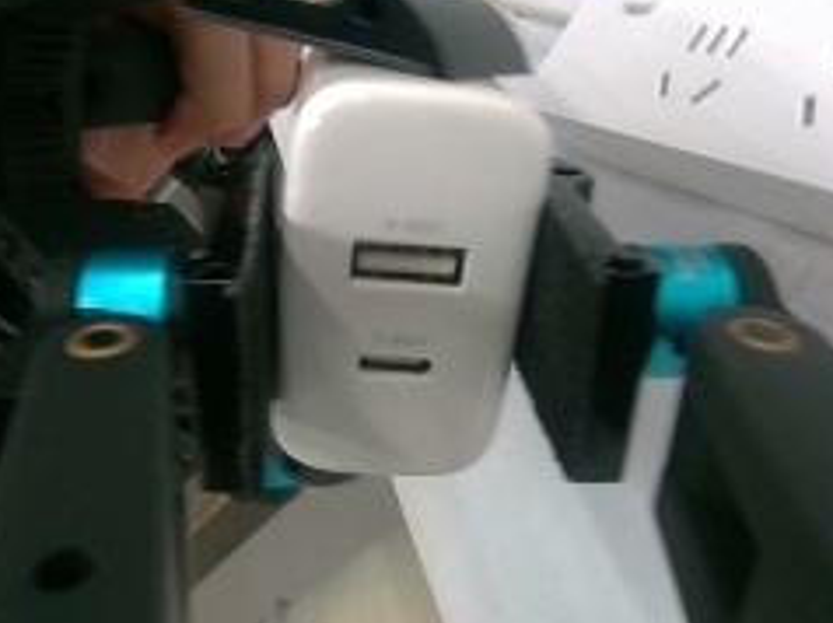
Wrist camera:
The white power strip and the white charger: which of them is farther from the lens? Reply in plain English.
Measured from the camera, the farther of the white power strip and the white charger is the white power strip.

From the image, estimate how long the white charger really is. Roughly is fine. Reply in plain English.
The physical length of the white charger comes to roughly 51 millimeters.

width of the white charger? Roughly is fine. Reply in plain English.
From the image, the width of the white charger is estimated at 30 millimeters.

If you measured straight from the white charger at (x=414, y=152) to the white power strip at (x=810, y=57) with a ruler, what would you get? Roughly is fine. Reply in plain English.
Measured point to point, the white charger at (x=414, y=152) and the white power strip at (x=810, y=57) are 131 millimeters apart.

